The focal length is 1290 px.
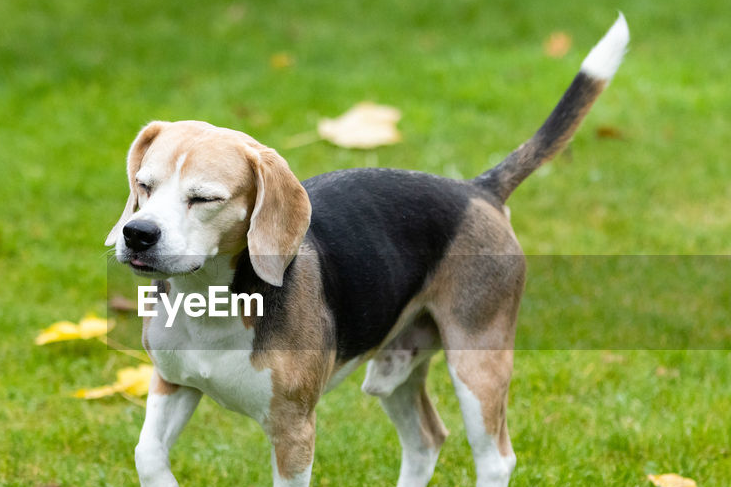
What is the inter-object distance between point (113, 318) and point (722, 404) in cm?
311

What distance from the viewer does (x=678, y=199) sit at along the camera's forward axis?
8616 mm

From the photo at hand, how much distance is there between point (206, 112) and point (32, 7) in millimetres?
2622

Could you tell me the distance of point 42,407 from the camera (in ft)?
19.3

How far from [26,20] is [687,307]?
6.24m

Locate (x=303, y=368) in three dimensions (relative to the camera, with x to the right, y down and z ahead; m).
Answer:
(-0.20, 0.40, 4.13)

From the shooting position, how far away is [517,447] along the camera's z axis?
18.6 ft

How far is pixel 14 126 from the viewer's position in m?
9.13

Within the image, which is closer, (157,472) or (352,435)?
(157,472)

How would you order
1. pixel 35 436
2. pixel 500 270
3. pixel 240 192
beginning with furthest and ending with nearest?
1. pixel 35 436
2. pixel 500 270
3. pixel 240 192

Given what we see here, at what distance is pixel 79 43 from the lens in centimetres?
1051

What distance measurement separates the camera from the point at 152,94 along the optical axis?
31.7 ft

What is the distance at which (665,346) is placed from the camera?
22.3ft

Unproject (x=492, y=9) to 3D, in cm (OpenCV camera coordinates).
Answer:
(112, -206, 1157)

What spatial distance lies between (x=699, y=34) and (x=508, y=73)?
6.66ft

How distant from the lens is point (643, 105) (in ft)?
32.4

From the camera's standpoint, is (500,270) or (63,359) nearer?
(500,270)

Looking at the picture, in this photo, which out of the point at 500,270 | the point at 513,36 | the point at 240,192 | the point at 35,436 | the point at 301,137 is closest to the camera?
the point at 240,192

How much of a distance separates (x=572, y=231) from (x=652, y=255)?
0.52m

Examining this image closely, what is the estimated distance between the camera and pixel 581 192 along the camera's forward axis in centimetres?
865

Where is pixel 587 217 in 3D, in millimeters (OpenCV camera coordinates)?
(1413, -163, 8319)

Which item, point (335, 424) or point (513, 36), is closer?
point (335, 424)

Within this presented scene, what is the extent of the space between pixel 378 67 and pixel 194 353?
667cm
